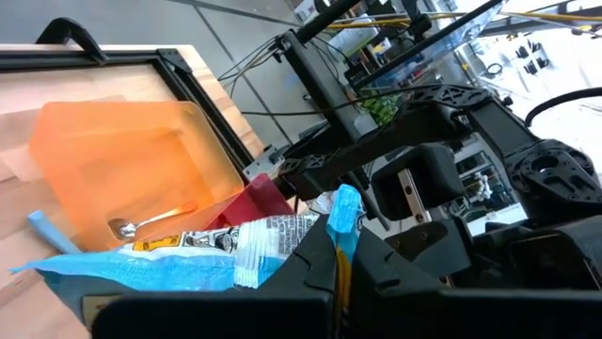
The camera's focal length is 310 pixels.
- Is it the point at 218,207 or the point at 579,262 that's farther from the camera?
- the point at 218,207
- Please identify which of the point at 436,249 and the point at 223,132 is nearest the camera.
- the point at 436,249
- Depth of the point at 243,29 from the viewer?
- 134.0 inches
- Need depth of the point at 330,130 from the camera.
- 41.3 inches
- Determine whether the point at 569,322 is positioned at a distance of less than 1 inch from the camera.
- no
